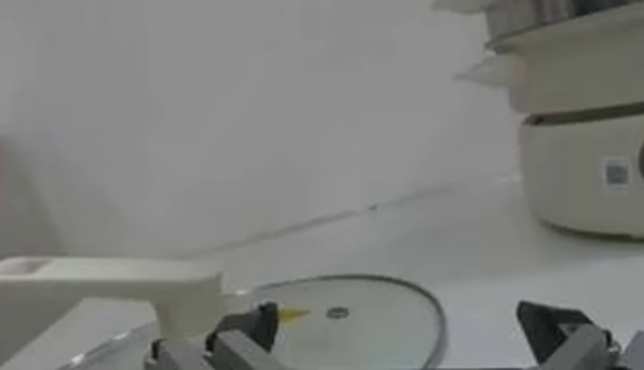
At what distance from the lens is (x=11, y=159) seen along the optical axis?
0.75m

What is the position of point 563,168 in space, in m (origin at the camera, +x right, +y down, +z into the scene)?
(0.171, -0.012, 0.414)

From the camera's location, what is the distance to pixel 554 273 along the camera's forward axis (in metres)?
0.39

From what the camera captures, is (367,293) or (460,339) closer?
(460,339)

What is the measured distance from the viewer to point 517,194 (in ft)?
2.03

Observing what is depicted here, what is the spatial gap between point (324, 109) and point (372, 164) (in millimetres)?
89

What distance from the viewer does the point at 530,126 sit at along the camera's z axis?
17.67 inches

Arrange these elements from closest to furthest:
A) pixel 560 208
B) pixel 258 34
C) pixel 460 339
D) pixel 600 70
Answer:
pixel 460 339
pixel 600 70
pixel 560 208
pixel 258 34

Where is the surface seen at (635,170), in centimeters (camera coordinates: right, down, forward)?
(19.7, -0.9, 36.3)

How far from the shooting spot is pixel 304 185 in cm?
75.0

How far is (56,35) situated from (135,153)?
0.16m

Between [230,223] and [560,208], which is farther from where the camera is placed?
[230,223]

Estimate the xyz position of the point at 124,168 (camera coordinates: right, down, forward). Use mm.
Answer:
(-237, -21, 750)

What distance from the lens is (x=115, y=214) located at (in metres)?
0.76

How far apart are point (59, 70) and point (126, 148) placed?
116 mm

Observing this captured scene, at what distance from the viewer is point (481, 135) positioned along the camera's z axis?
73.3 centimetres

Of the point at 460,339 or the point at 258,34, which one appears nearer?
the point at 460,339

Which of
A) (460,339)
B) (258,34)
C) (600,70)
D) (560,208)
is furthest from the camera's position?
(258,34)

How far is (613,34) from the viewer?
35.4cm

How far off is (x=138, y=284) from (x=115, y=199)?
42.8cm

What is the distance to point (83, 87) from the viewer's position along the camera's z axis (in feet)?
2.40

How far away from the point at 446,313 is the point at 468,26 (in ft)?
1.46

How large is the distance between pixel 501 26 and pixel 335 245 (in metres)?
0.28
